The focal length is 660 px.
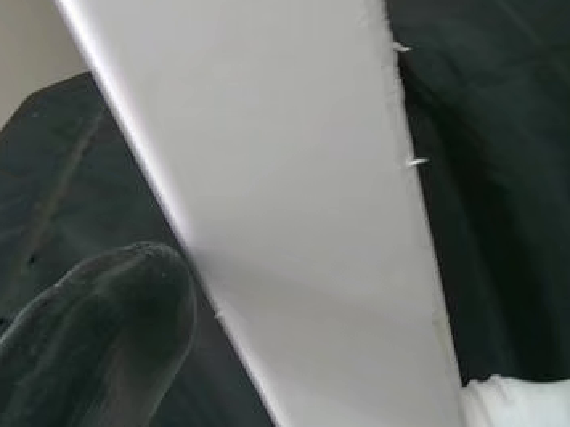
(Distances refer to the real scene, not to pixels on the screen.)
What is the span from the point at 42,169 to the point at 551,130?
319mm

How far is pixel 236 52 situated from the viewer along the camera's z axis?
0.08 meters

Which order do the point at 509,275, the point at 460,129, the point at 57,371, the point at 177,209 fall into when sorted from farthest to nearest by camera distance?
the point at 460,129 → the point at 509,275 → the point at 177,209 → the point at 57,371

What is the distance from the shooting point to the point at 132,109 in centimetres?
8.7

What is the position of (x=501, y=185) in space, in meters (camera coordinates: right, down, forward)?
(0.090, -0.012, 0.267)

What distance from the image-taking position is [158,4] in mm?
79

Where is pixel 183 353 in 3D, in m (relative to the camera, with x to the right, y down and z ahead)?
(-0.014, 0.019, 0.092)

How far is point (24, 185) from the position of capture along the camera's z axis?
432 mm

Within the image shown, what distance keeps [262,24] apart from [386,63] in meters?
0.02

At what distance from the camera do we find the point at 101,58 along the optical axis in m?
0.08

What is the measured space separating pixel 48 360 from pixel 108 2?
0.04 meters

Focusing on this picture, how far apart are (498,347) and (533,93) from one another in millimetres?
160

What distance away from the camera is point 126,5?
7.9cm

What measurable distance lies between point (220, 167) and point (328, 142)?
0.01 m

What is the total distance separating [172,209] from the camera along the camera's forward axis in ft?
0.30

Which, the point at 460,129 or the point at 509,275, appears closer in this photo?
the point at 509,275

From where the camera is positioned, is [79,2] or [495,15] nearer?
[79,2]

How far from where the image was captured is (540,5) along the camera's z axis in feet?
1.27

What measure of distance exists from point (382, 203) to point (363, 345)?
0.087 ft

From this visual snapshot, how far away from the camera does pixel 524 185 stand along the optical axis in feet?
0.86

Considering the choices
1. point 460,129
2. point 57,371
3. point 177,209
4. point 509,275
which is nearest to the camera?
point 57,371

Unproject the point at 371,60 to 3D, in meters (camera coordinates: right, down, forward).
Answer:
(0.011, -0.019, 0.082)
